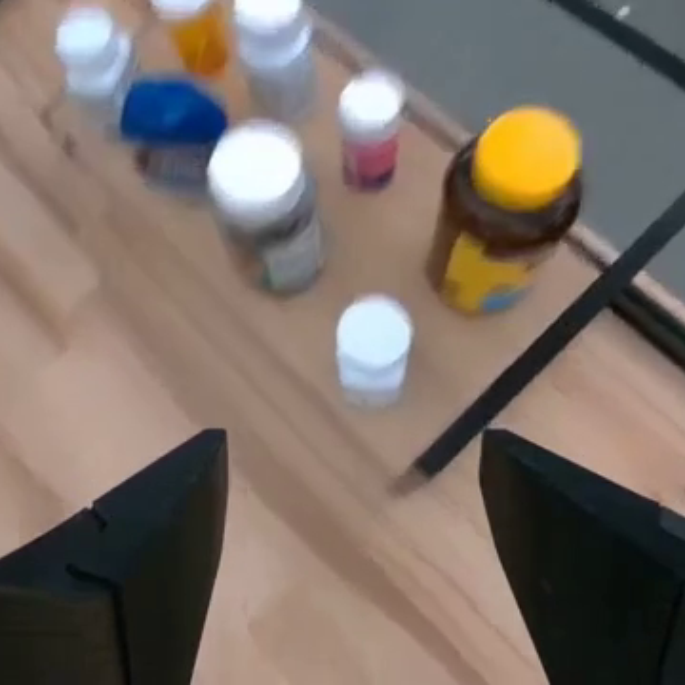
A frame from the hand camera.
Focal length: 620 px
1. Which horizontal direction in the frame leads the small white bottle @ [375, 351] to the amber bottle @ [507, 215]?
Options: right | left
right
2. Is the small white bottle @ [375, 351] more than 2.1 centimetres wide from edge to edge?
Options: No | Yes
Yes
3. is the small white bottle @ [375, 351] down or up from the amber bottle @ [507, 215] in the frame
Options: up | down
down
